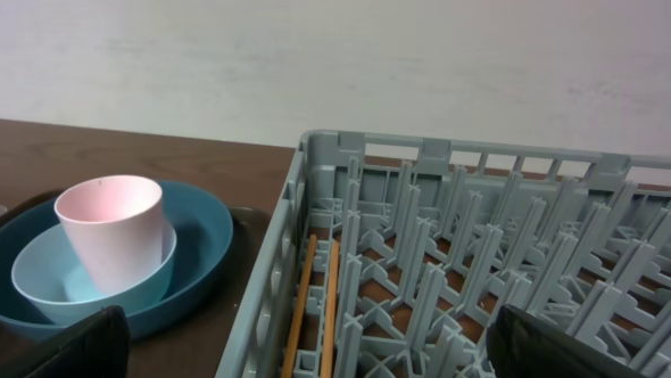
In the photo, does the light-blue bowl at (50, 278) need to be moved right or left to come in line with the stationary gripper?
Answer:
right
If someone slid the light-blue bowl at (50, 278) over to the pink cup, would it travel up or down in the frame?
Answer:
up
left or right: gripper position relative to the pink cup in the image?
Answer:
right
